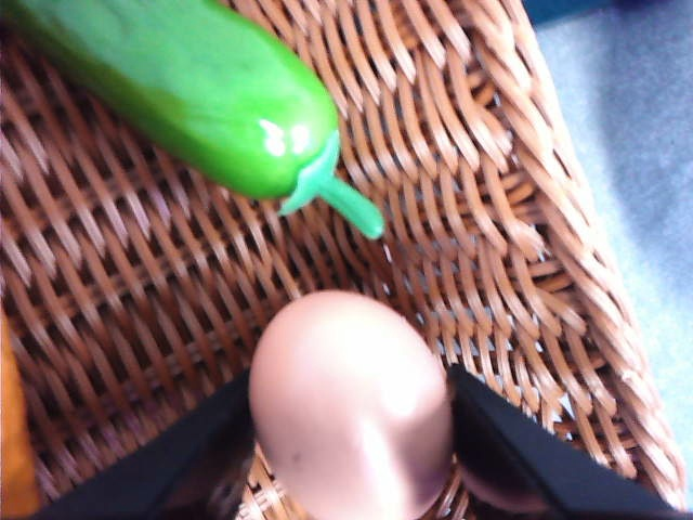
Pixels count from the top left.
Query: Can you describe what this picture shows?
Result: A gripper is at a pinkish-brown egg in a woven wicker basket, with a shiny green toy-like vegetable nearby and a bit of something orange at the left edge.
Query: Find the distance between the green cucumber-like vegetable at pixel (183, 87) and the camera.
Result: 92 mm.
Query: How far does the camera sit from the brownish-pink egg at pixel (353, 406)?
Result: 89 mm.
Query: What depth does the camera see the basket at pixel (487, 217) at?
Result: 112 mm.
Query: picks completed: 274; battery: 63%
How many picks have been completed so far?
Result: 274 picks
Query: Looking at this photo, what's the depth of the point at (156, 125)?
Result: 97 mm.
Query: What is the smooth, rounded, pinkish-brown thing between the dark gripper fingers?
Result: It looks like an egg, possibly a toy one.
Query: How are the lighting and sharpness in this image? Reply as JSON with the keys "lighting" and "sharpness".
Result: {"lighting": "bright, with shiny highlights", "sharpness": "somewhat soft"}
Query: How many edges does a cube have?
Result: A cube has 12 edges.
